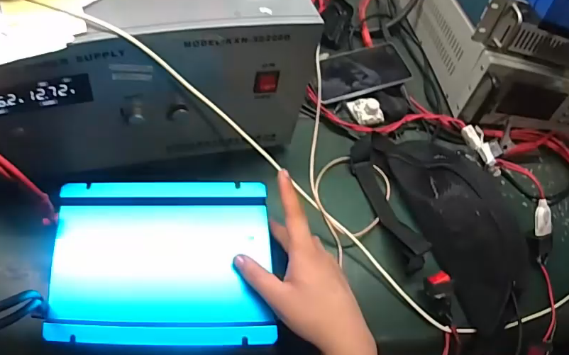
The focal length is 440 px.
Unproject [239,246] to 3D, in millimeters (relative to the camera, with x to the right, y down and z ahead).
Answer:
(-44, 67, 421)

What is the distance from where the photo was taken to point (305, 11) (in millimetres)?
419

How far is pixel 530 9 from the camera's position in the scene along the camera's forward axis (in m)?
0.514

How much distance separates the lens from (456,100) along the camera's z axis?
2.220 feet

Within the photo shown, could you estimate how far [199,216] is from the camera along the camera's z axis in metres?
0.435

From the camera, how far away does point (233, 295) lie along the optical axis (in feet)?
1.315

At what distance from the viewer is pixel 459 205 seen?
526mm

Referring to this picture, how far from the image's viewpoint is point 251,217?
1.446ft

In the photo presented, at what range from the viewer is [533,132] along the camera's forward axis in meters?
0.691

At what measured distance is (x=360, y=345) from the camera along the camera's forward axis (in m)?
0.359

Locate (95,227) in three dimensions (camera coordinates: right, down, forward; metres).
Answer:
(-0.193, 0.051, 0.415)

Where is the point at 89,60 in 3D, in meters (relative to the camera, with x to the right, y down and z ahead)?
(-0.179, -0.113, 0.368)
